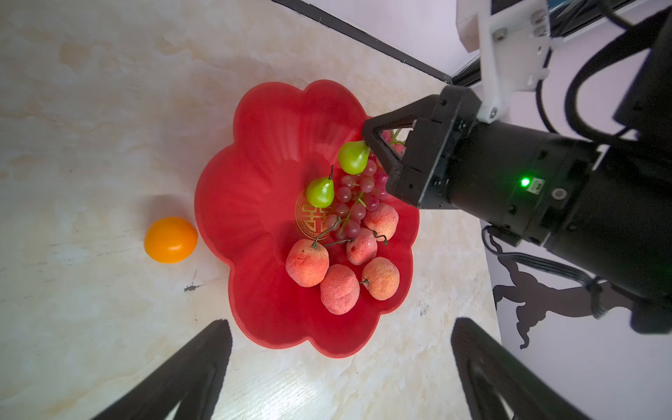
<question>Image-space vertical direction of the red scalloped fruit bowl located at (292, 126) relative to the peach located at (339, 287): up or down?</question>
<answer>Up.</answer>
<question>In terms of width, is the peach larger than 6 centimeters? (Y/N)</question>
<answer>N.</answer>
